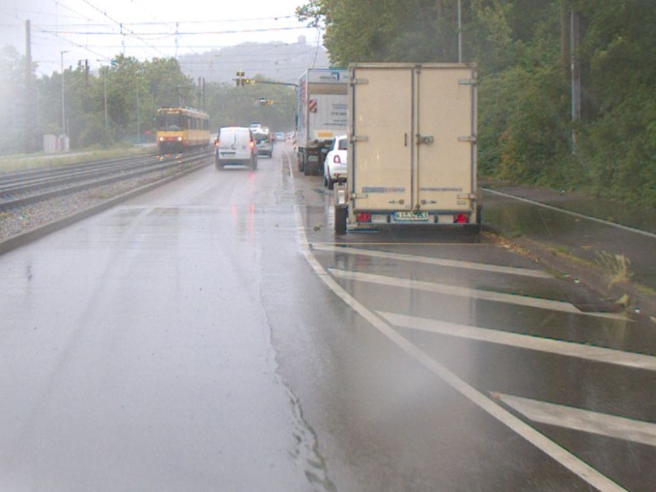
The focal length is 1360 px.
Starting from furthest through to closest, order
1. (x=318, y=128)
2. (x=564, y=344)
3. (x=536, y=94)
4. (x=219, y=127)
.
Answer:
1. (x=219, y=127)
2. (x=318, y=128)
3. (x=536, y=94)
4. (x=564, y=344)

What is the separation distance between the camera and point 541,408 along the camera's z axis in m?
7.81

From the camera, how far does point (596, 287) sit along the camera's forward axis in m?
14.1

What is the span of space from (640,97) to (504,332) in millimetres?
19485

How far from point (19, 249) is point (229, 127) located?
41.5 meters

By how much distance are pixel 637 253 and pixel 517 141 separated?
2253 centimetres

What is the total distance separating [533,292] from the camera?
13.4 metres

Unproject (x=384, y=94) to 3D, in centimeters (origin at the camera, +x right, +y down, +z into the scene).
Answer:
(85, -218, 2052)

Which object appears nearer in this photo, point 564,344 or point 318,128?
point 564,344

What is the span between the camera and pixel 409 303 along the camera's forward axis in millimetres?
20730

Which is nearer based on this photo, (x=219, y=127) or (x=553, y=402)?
(x=553, y=402)

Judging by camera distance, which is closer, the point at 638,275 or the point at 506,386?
the point at 506,386

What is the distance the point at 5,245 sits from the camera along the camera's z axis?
17854mm

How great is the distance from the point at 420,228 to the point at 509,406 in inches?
554

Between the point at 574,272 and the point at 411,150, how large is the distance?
17.5ft

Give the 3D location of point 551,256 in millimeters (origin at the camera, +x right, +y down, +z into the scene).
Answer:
(2729, 113, 16953)

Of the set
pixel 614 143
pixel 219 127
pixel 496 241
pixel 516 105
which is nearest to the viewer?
pixel 496 241

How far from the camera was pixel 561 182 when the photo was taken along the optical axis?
32.5m

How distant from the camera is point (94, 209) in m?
26.2

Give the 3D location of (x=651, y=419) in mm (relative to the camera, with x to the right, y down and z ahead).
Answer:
(1748, 890, 7628)

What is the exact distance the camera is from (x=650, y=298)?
1270cm

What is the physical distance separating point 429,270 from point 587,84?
1502cm

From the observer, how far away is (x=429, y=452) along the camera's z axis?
20.5m
